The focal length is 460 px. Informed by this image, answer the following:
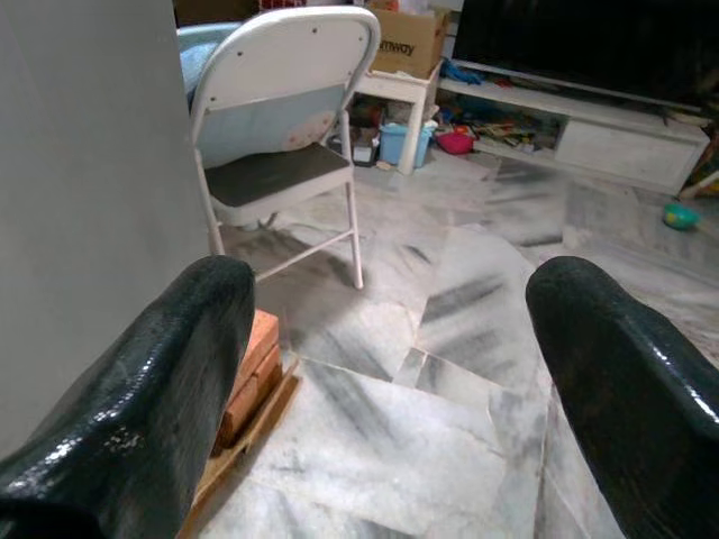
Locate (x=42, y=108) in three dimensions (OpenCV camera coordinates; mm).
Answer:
(-287, -145, 412)

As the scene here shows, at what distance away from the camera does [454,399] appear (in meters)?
1.04

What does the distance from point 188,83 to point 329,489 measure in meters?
0.76

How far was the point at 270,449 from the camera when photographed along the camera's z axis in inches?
35.69

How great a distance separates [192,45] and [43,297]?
1.532 ft

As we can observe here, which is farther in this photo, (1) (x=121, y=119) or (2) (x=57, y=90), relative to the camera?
(1) (x=121, y=119)

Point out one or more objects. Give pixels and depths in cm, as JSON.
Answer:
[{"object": "folding chair", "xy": [280, 125], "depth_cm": 97.1}]

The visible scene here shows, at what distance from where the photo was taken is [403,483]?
88.1 centimetres

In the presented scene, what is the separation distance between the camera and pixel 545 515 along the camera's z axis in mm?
859

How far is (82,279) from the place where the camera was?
49.8 centimetres

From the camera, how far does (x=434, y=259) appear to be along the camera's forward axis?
1.46 m

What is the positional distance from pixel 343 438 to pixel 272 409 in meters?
0.16

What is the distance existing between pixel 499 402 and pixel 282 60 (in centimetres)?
85.1

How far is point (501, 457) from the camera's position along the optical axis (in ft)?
3.08

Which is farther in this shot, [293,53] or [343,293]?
[343,293]

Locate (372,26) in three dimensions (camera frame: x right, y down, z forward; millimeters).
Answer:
(28, -476, 896)

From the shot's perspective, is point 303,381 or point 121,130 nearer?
point 121,130

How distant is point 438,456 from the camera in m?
0.93
